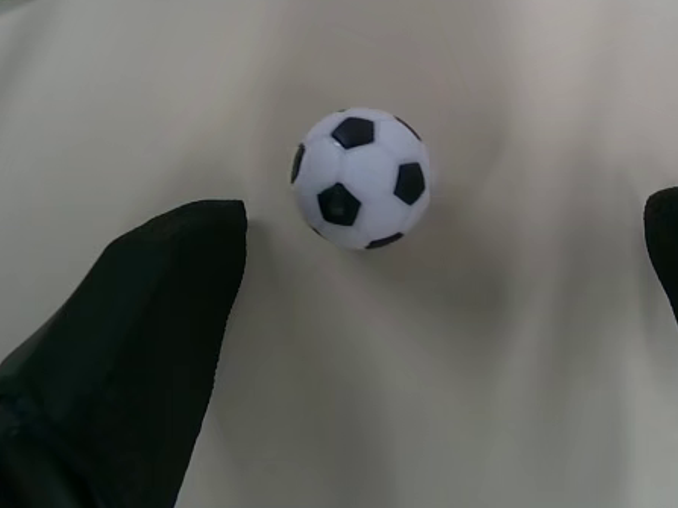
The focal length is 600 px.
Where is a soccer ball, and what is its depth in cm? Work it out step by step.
Position in the image: (360, 172)
Edges: (360, 109), (360, 249)
Span in pixels = 249 - 109 = 140 px
Physical span ~ 2.0 cm
Depth = focal length * physical span / span in pixels = 600 * 2.0 / 140 = 8.6 cm
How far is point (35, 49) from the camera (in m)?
0.103
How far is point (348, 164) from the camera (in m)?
0.082
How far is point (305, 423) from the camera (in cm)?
9.3
